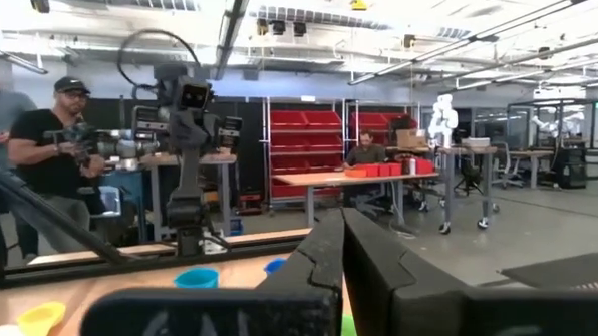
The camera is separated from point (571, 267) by 261.8 cm.
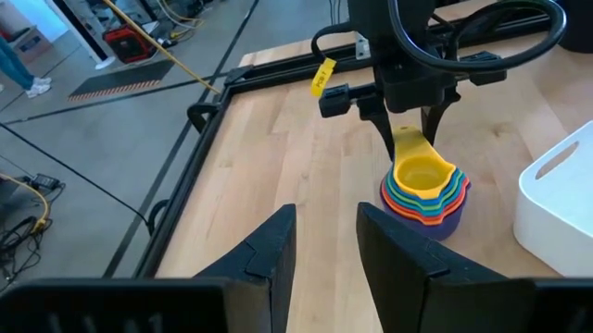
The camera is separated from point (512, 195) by 32.4 cm.
